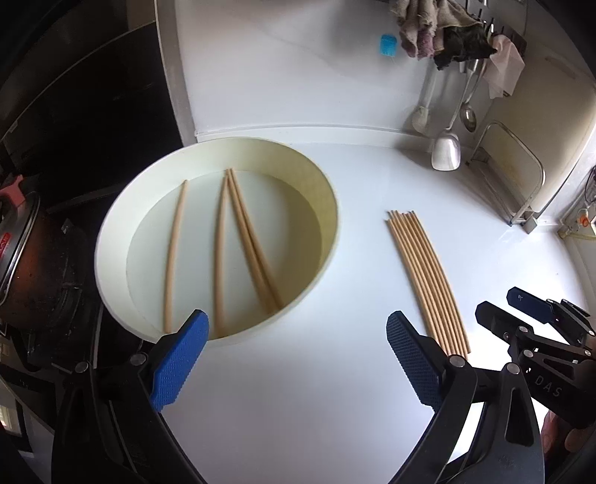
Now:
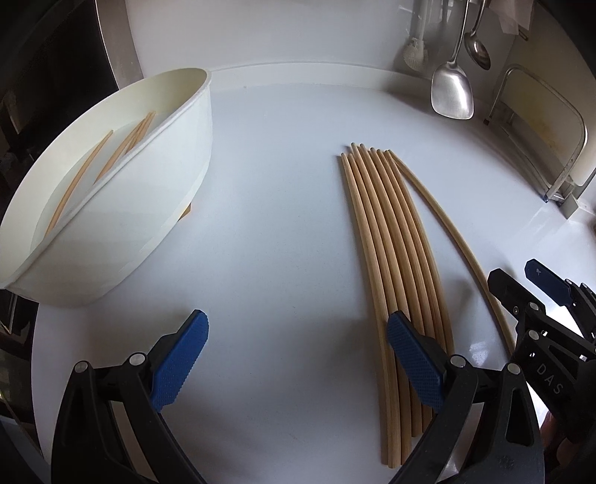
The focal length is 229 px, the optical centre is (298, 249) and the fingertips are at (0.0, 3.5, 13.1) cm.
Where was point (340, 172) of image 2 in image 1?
[391, 234]
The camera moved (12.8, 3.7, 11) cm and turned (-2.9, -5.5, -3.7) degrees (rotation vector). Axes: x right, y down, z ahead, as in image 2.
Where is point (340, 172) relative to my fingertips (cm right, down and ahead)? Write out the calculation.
In image 1: (391, 234)
Lens distortion: too large to triangulate
Depth ≈ 18.5 cm
Right of the camera ≈ 3.6 cm
Down from the camera ≈ -6.5 cm
From the fingertips = (right, down, depth) - fingertips = (3.6, -6.5, 18.5) - (0.0, 3.5, 13.1) = (3.6, -10.0, 5.4) cm
Between the fingers? no
